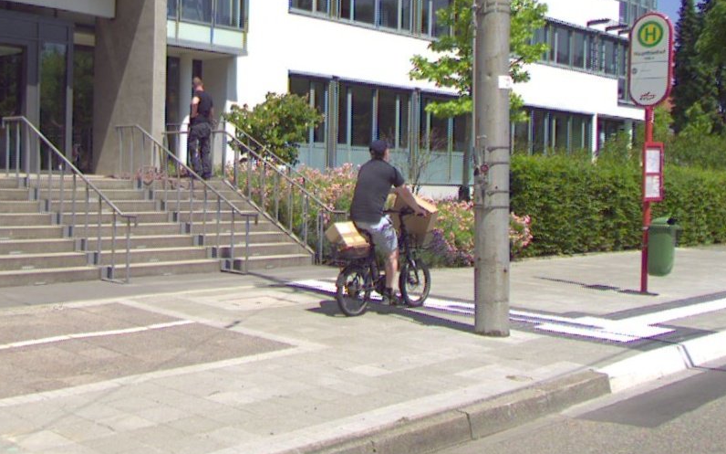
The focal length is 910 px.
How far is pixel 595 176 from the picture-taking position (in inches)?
742

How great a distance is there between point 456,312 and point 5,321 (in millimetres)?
4639

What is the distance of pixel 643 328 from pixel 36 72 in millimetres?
11338

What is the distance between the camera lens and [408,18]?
28096 mm

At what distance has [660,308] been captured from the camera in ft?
36.0

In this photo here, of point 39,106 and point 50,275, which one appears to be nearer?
point 50,275

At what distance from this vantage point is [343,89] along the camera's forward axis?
3066 cm

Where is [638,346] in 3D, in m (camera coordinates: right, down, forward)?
(2.31, 0.98, 8.54)

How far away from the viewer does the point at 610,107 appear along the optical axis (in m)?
38.3

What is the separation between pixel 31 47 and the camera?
15784 millimetres

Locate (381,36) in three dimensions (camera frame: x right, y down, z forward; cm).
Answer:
(47, -530, 2657)

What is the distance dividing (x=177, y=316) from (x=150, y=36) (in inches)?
372

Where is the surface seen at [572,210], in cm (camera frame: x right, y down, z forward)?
(382, -32, 1830)

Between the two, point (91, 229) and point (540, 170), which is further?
point (540, 170)

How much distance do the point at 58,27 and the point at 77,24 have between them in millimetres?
1463

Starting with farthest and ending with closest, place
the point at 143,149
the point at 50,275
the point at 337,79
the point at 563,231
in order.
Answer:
the point at 337,79 → the point at 563,231 → the point at 143,149 → the point at 50,275

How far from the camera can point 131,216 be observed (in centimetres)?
1101

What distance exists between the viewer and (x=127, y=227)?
41.6ft

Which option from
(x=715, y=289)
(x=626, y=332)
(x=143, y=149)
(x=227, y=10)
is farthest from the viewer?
(x=227, y=10)

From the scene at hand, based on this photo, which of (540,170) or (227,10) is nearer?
(540,170)

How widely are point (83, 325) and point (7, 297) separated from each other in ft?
5.54

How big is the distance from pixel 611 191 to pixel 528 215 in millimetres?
3491

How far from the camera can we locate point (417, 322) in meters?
9.28
